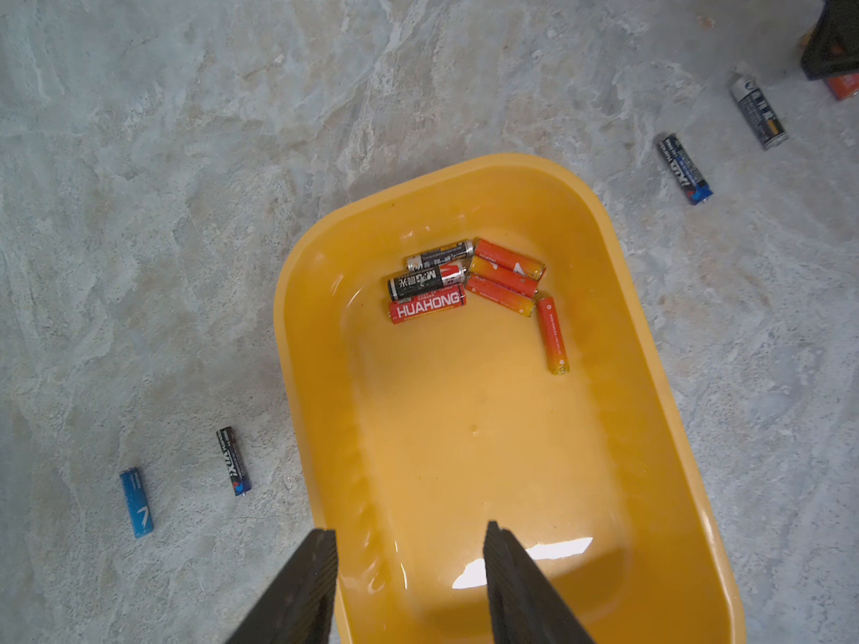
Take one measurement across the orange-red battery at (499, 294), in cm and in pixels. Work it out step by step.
True span ≈ 4.3 cm
Edge pixels: (467, 280), (533, 309)
Span in pixels = √((533 − 467)² + (309 − 280)²) = 72 px
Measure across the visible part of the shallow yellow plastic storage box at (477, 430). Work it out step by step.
True span ≈ 16.2 cm
Edge pixels: (304, 471), (668, 386)
Span in pixels = √((668 − 304)² + (471 − 386)²) = 374 px
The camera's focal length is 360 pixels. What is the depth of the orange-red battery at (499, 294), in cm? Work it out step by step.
Distance from the camera = focal length × true span / span in pixels = 360 × 4.3 / 72 = 21.5 cm
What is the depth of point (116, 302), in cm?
26.2
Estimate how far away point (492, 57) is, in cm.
23.8
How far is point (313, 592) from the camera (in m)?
0.074
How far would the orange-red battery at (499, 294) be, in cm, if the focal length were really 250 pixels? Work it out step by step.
Distance from the camera = focal length × true span / span in pixels = 250 × 4.3 / 72 = 14.9 cm
